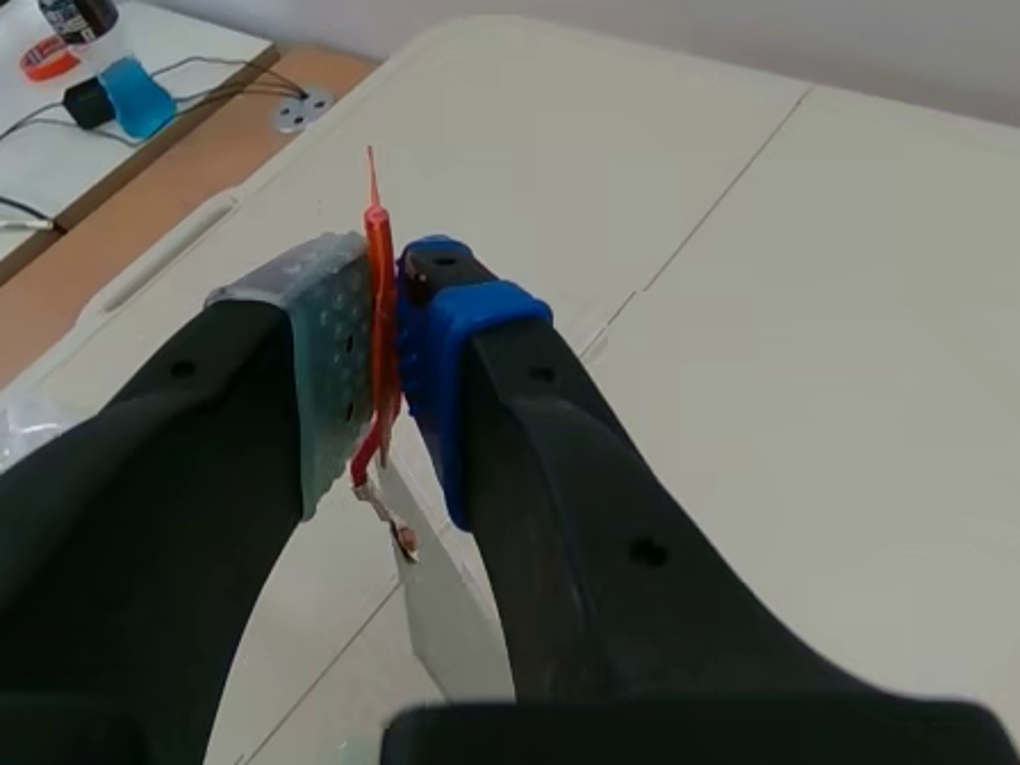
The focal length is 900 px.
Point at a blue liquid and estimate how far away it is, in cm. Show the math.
Position in the image: (146, 108)
Edges: (119, 60), (155, 131)
Apparent size = sqrt((155 - 119)^2 + (131 - 60)^2) = 80 px
Actual size ≈ 9.0 cm
Distance from the camera = focal length * actual size / apparent size = 900 * 9.0 / 80 = 101.2 cm
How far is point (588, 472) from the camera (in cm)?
7.4
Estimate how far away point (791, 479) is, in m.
0.34
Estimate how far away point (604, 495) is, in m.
0.07
